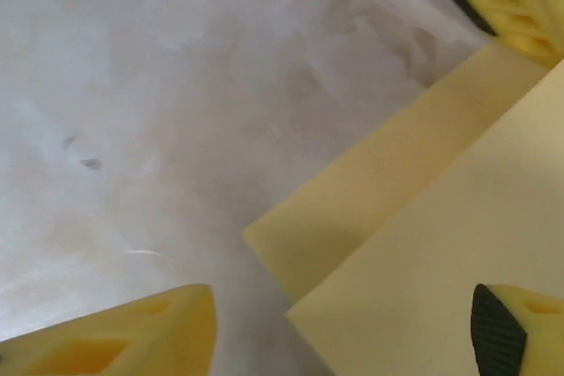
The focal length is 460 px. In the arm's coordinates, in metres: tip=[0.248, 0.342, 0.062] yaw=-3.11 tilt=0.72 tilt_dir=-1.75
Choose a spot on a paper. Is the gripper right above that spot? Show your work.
Paper: at (322, 223)
Spot straight below the gripper: (316, 288)
Error right in the image ≈ 0.003 m
Error up in the image ≈ 0.020 m
Image right, in the arm's axes = (cos(yaw), sin(yaw)) = (cos(-3.11), sin(-3.11)) = (-1.000, -0.032)
Image up, in the arm's axes = (-sin(yaw), cos(yaw)) = (0.032, -1.000)
Move = error right × image right + error up × image up = 0.003 × (-1.000, -0.032) + 0.020 × (0.032, -1.000) = (-0.002, -0.020) m
New position = tip + move = (0.248, 0.342) + (-0.002, -0.020) = (0.246, 0.322) m
Length of the move = √((-0.002)² + (-0.020)²) = 0.02010 m
Lined up (within 0.02 m)? 0.02010 ≥ 0.02, so no
